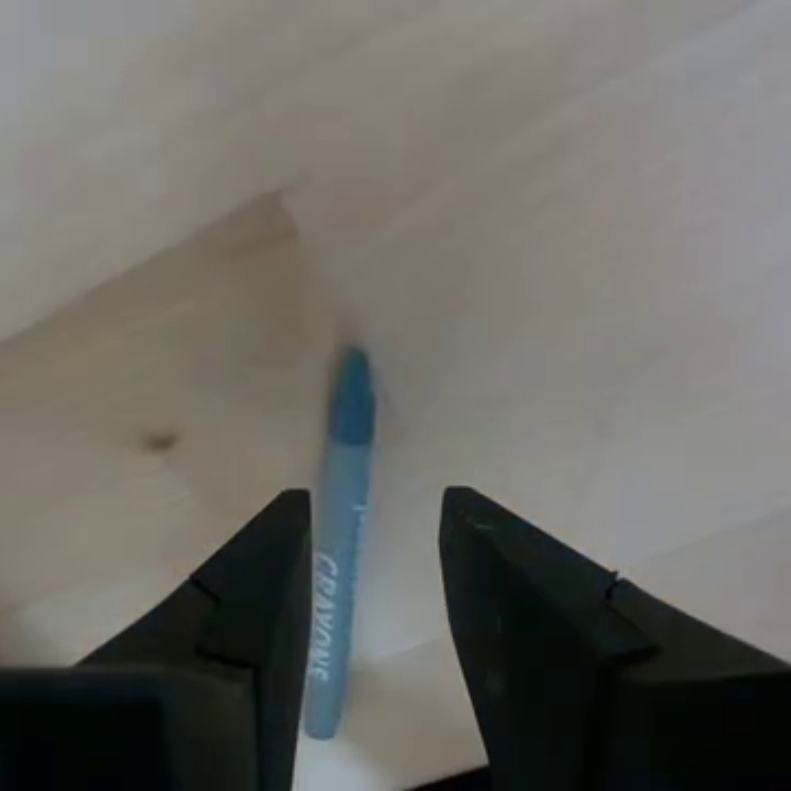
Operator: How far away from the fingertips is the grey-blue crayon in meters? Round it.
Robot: 0.02 meters.
